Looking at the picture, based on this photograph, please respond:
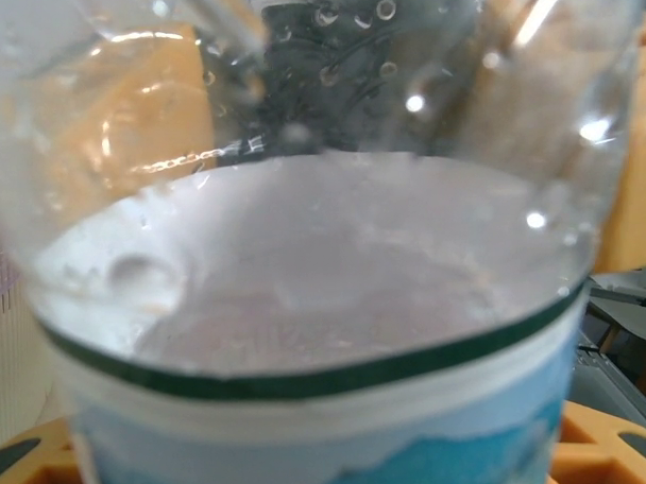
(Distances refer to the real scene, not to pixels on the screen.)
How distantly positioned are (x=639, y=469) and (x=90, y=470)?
7.4 cm

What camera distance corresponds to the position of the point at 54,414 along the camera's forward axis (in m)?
0.493

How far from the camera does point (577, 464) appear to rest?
0.190 feet

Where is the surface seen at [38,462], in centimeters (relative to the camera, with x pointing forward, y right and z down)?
(5.8, -4.0, 3.1)

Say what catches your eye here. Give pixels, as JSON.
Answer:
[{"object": "bottle", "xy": [323, 249]}]

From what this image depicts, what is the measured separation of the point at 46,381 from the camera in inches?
19.04

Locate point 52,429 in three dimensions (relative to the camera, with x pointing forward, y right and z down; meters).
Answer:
(0.067, -0.044, 0.031)

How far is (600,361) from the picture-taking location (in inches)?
34.83

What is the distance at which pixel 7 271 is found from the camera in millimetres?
337

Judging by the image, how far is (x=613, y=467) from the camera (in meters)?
0.056

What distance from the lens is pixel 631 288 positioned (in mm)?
1170

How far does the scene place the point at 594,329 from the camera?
7.160ft
